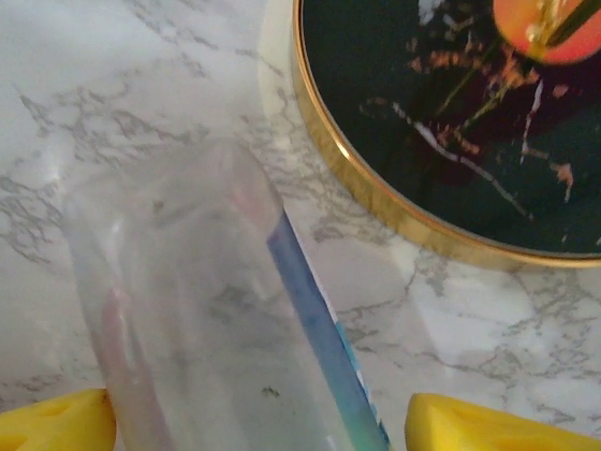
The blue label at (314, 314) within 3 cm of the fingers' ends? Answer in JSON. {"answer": false}
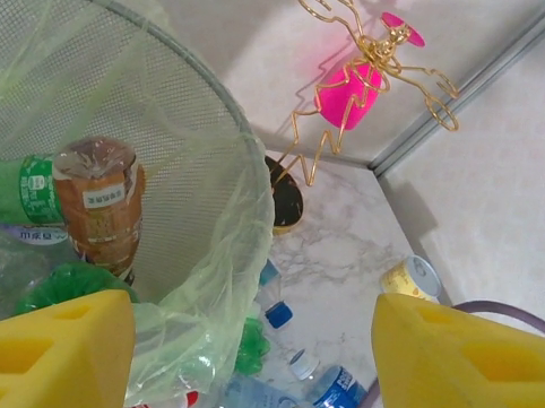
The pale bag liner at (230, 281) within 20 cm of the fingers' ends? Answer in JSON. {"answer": true}
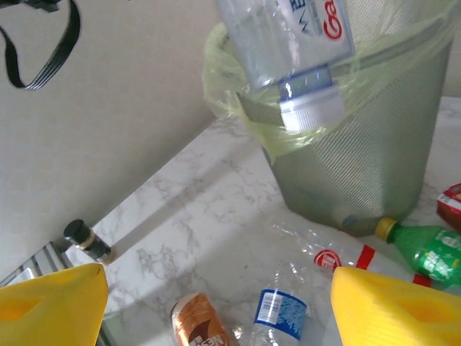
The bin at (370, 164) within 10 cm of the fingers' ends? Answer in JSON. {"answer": false}
